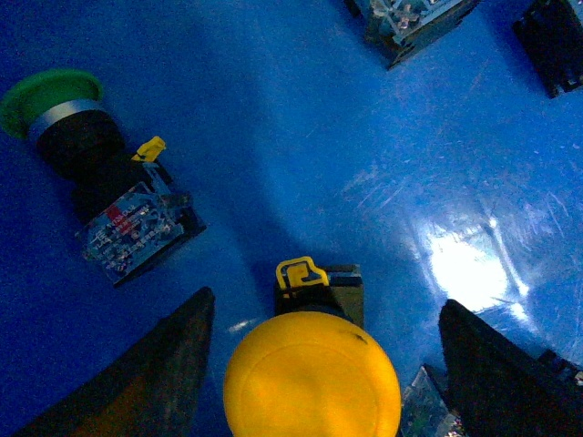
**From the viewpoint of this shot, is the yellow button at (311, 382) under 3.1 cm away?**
No.

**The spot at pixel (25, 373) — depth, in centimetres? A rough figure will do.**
16 cm.

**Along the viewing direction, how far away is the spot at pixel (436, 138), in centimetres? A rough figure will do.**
14 cm.

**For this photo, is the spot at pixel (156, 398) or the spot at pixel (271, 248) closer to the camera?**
The spot at pixel (156, 398).

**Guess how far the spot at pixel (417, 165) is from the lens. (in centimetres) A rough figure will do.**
14 cm.

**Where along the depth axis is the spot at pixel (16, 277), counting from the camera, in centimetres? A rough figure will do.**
16 cm.

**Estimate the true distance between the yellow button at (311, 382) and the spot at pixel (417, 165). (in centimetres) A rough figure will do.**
10 cm.

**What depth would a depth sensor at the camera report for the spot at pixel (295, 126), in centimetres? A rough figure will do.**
15 cm.

